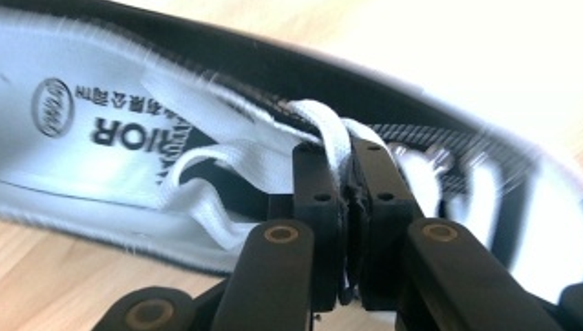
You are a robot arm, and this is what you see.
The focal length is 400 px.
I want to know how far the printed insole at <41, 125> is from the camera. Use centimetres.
15.7 centimetres, roughly.
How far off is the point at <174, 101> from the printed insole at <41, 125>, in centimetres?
It's about 5.3 centimetres.
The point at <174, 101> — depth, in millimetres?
Close to 155 millimetres.
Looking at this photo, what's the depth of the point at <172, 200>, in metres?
Somewhere near 0.164 metres.
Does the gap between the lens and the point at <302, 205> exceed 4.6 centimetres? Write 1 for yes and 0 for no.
1
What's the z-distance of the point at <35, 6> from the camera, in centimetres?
The depth is 14.3 centimetres.
